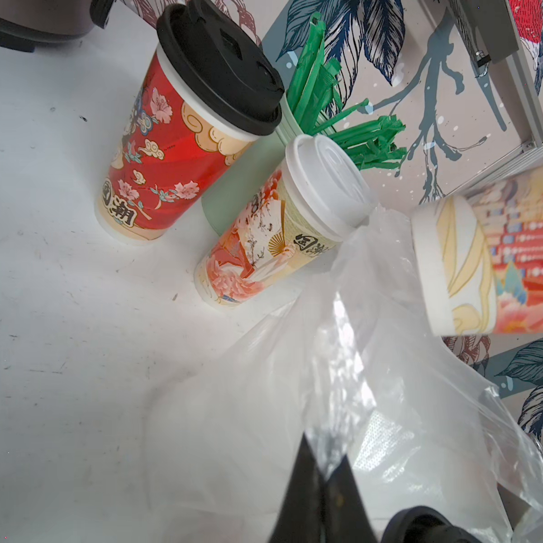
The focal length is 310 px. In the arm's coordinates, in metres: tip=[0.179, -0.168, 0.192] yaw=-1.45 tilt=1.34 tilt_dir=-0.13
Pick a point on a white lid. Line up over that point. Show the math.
White lid: at (336, 193)
Spot straight below the gripper: (98, 506)
Error right in the image ≈ 0.021 m
Error up in the image ≈ 0.152 m
Image right, in the arm's axes = (cos(yaw), sin(yaw)) = (cos(-1.45), sin(-1.45)) = (0.121, -0.993)
Image up, in the arm's axes = (-sin(yaw), cos(yaw)) = (0.993, 0.121)
Move = error right · image right + error up · image up = 0.021 · (0.121, -0.993) + 0.152 · (0.993, 0.121) = (0.153, -0.002) m
New position = tip + move = (0.179, -0.168) + (0.153, -0.002) = (0.332, -0.170) m
Distance to move = √(0.153² + (-0.002)²) = 0.153 m
Already lined up (within 0.02 m)? 0.153 ≥ 0.02, so no
